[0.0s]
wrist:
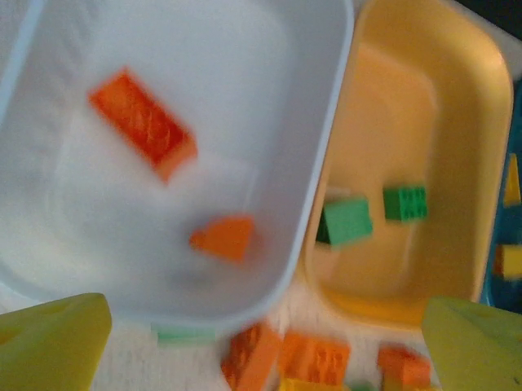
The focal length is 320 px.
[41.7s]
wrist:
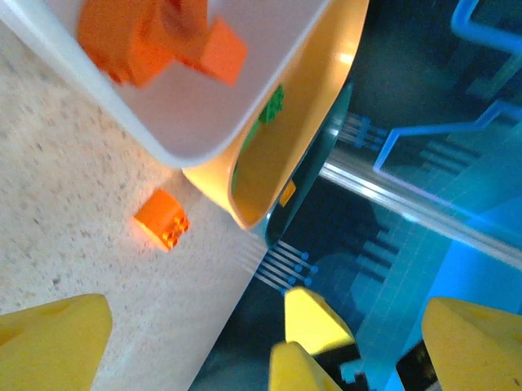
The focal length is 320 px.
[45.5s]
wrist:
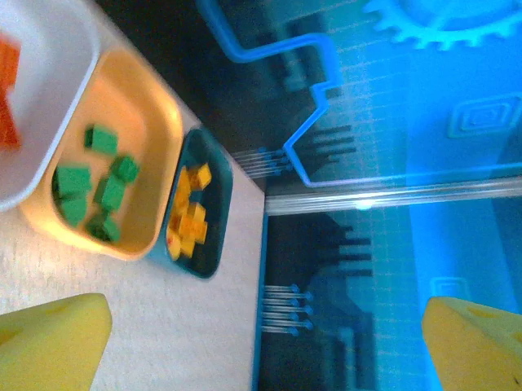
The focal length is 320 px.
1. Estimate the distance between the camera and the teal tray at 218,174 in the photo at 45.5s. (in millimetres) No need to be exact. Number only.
630
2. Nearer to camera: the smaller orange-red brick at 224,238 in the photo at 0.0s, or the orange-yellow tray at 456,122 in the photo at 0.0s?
smaller orange-red brick
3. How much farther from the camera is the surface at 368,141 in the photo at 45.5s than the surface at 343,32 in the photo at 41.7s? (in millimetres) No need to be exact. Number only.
353
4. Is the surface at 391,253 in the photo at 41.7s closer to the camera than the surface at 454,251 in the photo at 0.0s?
nope
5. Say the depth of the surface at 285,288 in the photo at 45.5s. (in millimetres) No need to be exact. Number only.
905
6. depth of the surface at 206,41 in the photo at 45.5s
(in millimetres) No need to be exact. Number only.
483
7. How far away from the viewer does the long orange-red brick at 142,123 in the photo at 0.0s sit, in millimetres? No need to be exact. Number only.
191
